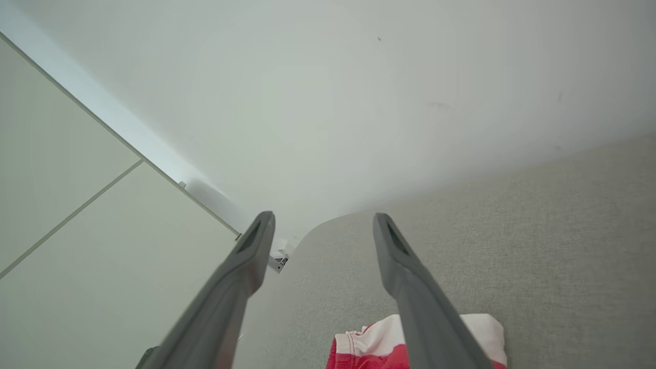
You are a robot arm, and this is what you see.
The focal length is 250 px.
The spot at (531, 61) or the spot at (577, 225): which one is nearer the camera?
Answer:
the spot at (577, 225)
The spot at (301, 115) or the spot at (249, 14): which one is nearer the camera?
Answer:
the spot at (249, 14)
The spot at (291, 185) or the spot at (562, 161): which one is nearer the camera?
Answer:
the spot at (562, 161)
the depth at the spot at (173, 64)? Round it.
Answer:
about 28 in
